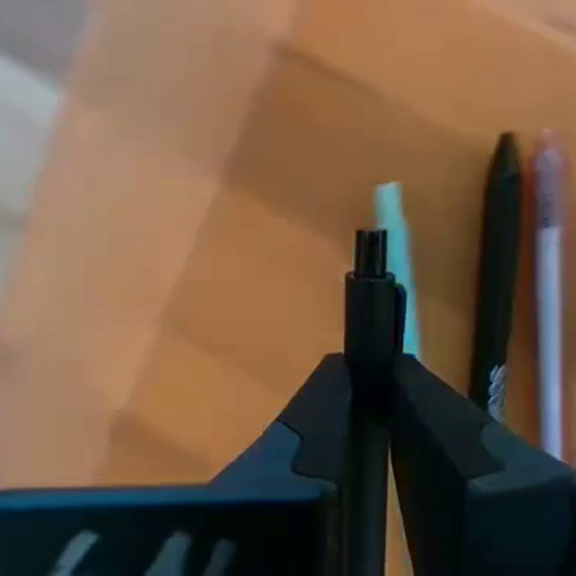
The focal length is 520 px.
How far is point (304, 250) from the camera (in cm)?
15.9
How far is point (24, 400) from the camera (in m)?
0.19
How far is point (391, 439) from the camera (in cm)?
9.2
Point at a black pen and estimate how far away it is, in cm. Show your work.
Location: (500, 229)
Edge pixels: (478, 274), (516, 277)
Size in pixels = √((516 - 478)² + (277 - 274)²) = 38 px
Actual size ≈ 1.0 cm
Distance = focal length · actual size / size in pixels = 520 · 1.0 / 38 = 13.7 cm
